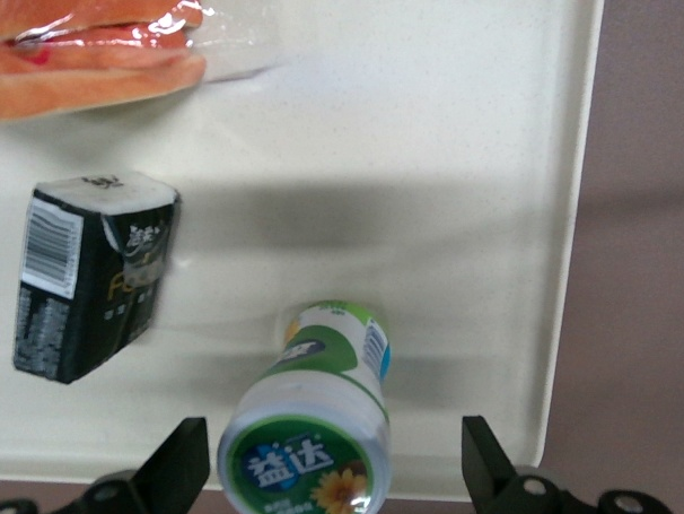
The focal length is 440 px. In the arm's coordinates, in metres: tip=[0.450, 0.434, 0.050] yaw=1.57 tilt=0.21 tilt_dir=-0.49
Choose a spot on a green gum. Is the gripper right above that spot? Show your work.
Green gum: at (307, 458)
Going straight down, the gripper lands at: (338, 421)
Error right in the picture ≈ -0.005 m
Error up in the picture ≈ 0.006 m, ignoring height (the point only appears below the landing spot because of the viewpoint)
Picture right, in the arm's axes = (cos(yaw), sin(yaw)) = (cos(1.57), sin(1.57)) = (0.001, 1.000)
Picture up, in the arm's axes = (-sin(yaw), cos(yaw)) = (-1.000, 0.001)
Move = error right · picture right + error up · picture up = -0.005 · (0.001, 1.000) + 0.006 · (-1.000, 0.001) = (-0.006, -0.005) m
New position = tip + move = (0.450, 0.434) + (-0.006, -0.005) = (0.444, 0.429) m
Distance to move = √((-0.006)² + (-0.005)²) = 0.008 m
Lined up (within 0.02 m)? 0.008 < 0.02, so yes
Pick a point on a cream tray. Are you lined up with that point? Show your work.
Cream tray: at (453, 170)
Going straight down, the gripper lands at: (338, 421)
Error right in the picture ≈ 0.042 m
Error up in the picture ≈ 0.081 m
Picture right, in the arm's axes = (cos(yaw), sin(yaw)) = (cos(1.57), sin(1.57)) = (0.001, 1.000)
Picture up, in the arm's axes = (-sin(yaw), cos(yaw)) = (-1.000, 0.001)
Move = error right · picture right + error up · picture up = 0.042 · (0.001, 1.000) + 0.081 · (-1.000, 0.001) = (-0.081, 0.042) m
New position = tip + move = (0.450, 0.434) + (-0.081, 0.042) = (0.369, 0.476) m
Distance to move = √((-0.081)² + 0.042²) = 0.091 m
Lined up (within 0.02 m)? 0.091 ≥ 0.02, so no
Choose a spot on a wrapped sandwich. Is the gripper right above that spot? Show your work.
Wrapped sandwich: at (101, 51)
Going straight down, the gripper lands at: (338, 421)
Error right in the picture ≈ -0.070 m
Error up in the picture ≈ 0.124 m
Picture right, in the arm's axes = (cos(yaw), sin(yaw)) = (cos(1.57), sin(1.57)) = (0.001, 1.000)
Picture up, in the arm's axes = (-sin(yaw), cos(yaw)) = (-1.000, 0.001)
Move = error right · picture right + error up · picture up = -0.070 · (0.001, 1.000) + 0.124 · (-1.000, 0.001) = (-0.124, -0.070) m
New position = tip + move = (0.450, 0.434) + (-0.124, -0.070) = (0.326, 0.364) m
Distance to move = √((-0.124)² + (-0.070)²) = 0.142 m
Lined up (within 0.02 m)? 0.142 ≥ 0.02, so no
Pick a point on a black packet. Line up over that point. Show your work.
Black packet: at (91, 277)
Going straight down, the gripper lands at: (338, 421)
Error right in the picture ≈ -0.087 m
Error up in the picture ≈ 0.052 m
Picture right, in the arm's axes = (cos(yaw), sin(yaw)) = (cos(1.57), sin(1.57)) = (0.001, 1.000)
Picture up, in the arm's axes = (-sin(yaw), cos(yaw)) = (-1.000, 0.001)
Move = error right · picture right + error up · picture up = -0.087 · (0.001, 1.000) + 0.052 · (-1.000, 0.001) = (-0.052, -0.087) m
New position = tip + move = (0.450, 0.434) + (-0.052, -0.087) = (0.398, 0.347) m
Distance to move = √((-0.052)² + (-0.087)²) = 0.101 m
Lined up before the move (within 0.02 m)? 0.101 ≥ 0.02, so no
